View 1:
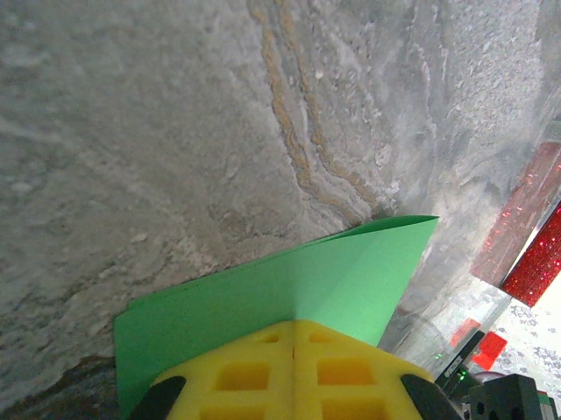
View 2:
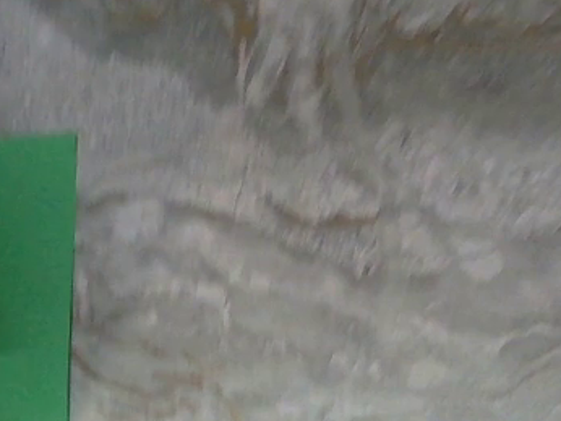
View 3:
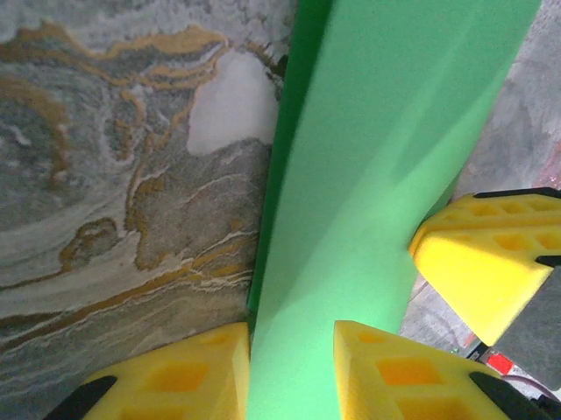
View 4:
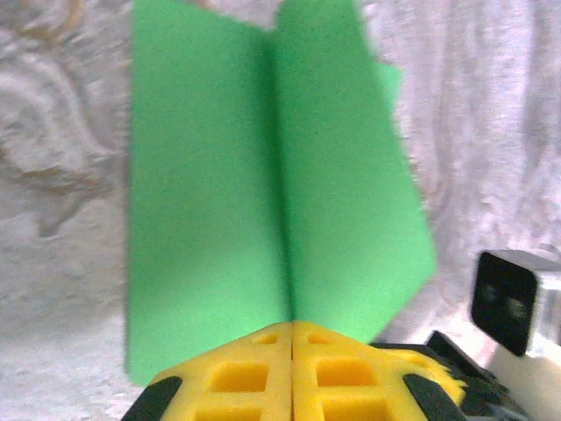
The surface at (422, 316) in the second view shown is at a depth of 8 inches.
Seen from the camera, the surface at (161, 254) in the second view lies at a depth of 9 inches.
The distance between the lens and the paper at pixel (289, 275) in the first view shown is 3 inches.
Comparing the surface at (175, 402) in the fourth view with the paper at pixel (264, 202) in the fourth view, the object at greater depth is the paper at pixel (264, 202) in the fourth view.
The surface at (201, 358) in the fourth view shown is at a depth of 3 inches.
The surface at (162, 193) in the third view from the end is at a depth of 9 inches.
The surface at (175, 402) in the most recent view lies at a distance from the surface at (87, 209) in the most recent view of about 2 inches.
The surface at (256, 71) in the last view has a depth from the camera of 4 inches.
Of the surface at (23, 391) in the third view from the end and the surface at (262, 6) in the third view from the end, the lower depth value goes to the surface at (262, 6) in the third view from the end.
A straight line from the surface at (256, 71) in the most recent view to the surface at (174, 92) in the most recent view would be 1 inch long.
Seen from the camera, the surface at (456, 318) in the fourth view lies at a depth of 11 inches.
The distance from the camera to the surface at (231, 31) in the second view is 9 inches.
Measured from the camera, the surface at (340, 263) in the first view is 4 inches away.
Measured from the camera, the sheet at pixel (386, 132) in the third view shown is 4 inches away.
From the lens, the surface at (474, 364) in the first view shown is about 21 inches away.
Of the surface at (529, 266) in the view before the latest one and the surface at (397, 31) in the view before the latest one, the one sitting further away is the surface at (529, 266) in the view before the latest one.
